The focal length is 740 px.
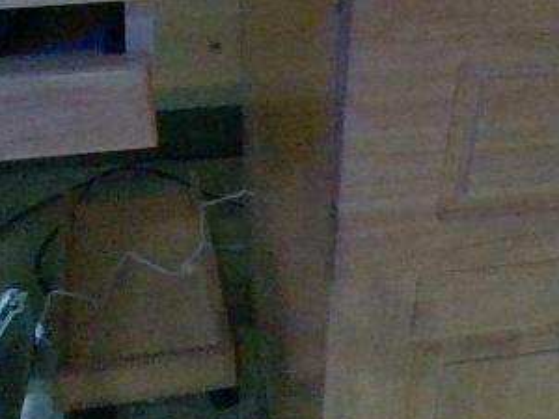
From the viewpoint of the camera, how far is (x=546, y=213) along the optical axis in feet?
1.53

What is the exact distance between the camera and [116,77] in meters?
0.37

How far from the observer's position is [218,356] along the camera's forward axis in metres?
1.14

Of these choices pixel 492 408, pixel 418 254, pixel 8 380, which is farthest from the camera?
pixel 492 408

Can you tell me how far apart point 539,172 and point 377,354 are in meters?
0.17

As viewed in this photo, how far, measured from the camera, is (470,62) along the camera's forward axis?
392mm

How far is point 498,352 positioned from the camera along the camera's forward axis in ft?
1.78

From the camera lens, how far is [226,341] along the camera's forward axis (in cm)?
115.3

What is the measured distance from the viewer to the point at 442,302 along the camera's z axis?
505mm

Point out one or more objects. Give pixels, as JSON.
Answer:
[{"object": "wooden box", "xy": [135, 297]}]

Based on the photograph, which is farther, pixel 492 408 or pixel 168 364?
pixel 168 364

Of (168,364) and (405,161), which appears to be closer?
(405,161)

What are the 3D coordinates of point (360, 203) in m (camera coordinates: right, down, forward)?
(0.048, -0.004, 0.444)

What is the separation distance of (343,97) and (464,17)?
7.5 centimetres

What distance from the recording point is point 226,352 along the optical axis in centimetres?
114.0

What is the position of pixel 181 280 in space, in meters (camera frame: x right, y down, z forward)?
(-0.166, 0.119, 1.271)

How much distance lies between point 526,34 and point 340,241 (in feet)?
0.53

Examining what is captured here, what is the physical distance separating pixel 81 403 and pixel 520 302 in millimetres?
786
